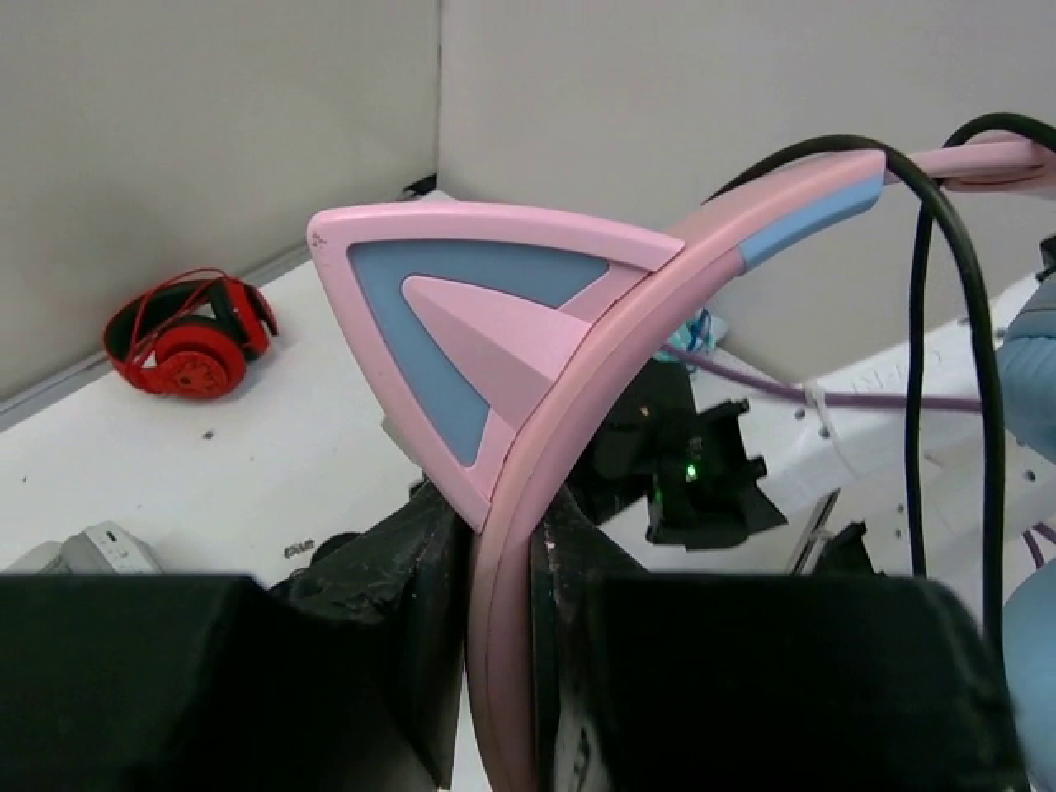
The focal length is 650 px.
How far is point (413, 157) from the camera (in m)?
0.984
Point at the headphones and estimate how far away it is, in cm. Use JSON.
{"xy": [200, 353], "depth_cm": 64.1}
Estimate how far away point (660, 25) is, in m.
0.693
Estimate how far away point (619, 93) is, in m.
0.769
